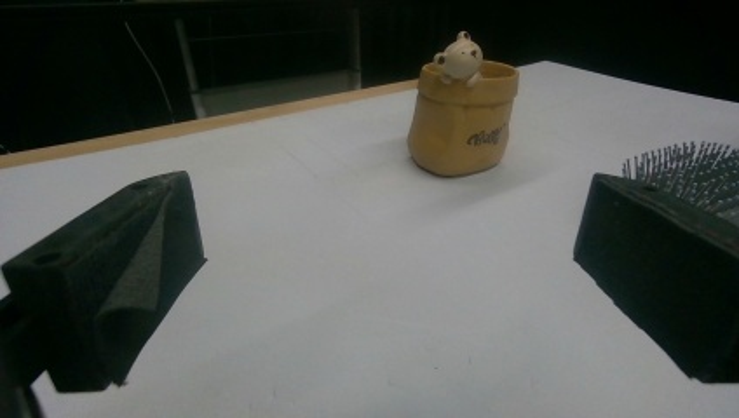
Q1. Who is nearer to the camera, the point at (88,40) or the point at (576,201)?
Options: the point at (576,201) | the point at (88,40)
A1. the point at (576,201)

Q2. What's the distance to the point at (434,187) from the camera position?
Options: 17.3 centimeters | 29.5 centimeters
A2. 29.5 centimeters

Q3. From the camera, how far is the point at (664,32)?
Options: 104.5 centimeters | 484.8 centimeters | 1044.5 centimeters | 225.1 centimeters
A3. 104.5 centimeters

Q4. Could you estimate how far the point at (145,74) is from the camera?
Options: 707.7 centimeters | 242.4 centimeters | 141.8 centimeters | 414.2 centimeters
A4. 141.8 centimeters

